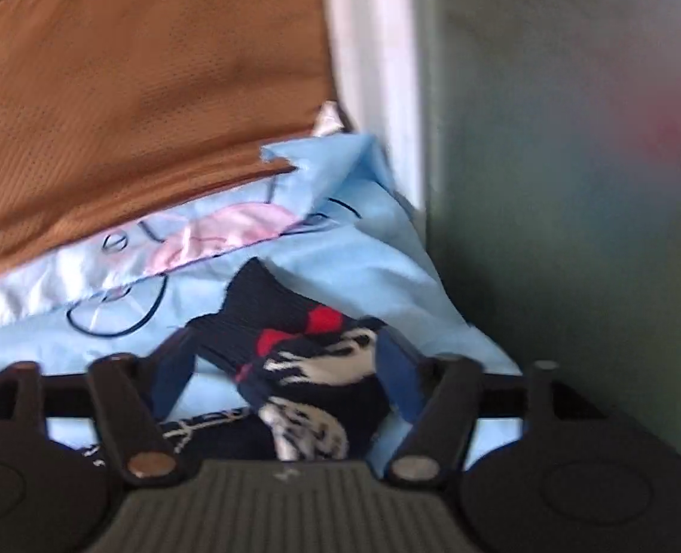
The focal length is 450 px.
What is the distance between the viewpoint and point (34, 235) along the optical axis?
1.027 feet

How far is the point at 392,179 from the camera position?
376 millimetres

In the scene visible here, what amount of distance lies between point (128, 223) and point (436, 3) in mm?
303

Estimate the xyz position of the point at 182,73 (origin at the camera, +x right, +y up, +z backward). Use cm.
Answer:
(-11.9, 15.4, -29.8)

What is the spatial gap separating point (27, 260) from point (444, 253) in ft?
1.247

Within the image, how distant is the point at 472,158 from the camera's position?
1.133 ft

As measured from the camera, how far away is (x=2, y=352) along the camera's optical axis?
9.80 inches

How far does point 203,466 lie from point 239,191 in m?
0.312

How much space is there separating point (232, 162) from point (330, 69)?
12.1 cm

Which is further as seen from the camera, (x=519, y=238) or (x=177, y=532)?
(x=519, y=238)

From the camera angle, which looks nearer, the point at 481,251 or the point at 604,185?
the point at 604,185

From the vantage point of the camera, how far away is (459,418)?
0.242 ft

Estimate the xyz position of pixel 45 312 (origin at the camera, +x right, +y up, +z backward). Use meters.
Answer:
(-0.221, -0.032, -0.282)

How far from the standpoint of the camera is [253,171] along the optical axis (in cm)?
36.5

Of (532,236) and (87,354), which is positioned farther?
(532,236)

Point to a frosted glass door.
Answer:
[593, 146]

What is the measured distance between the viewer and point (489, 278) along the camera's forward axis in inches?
14.99

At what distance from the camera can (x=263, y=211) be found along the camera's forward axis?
1.111ft
